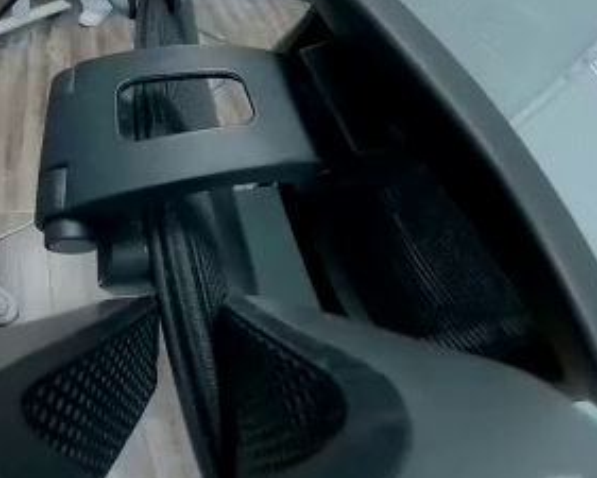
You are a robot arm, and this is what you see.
In this photo, does the spot at pixel (232,28) lie less than 1 m from the point the shot was taken from? Answer in JSON.
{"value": false}
How far are the spot at pixel (234,3) and the spot at pixel (39,296) from each other (meters)? Answer in JSON.
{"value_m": 2.70}
When you look at this picture and think about how far things are from the camera, which would you say is nearer, the spot at pixel (39,296) or the spot at pixel (474,37)? Answer in JSON.
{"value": "spot at pixel (39,296)"}
Which object has the greater depth, the spot at pixel (188,9) or the spot at pixel (234,3)? Answer in JSON.
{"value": "spot at pixel (234,3)"}
the depth at the spot at pixel (442,24) (meters)? Answer in JSON.
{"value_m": 1.49}
Let me check the distance from the spot at pixel (188,9) to the spot at pixel (474,37). I need it in meters. Answer in JSON.
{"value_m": 1.77}
camera to the spot at pixel (24,272) distance pls
I need it in meters. Answer in JSON.
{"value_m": 0.86}
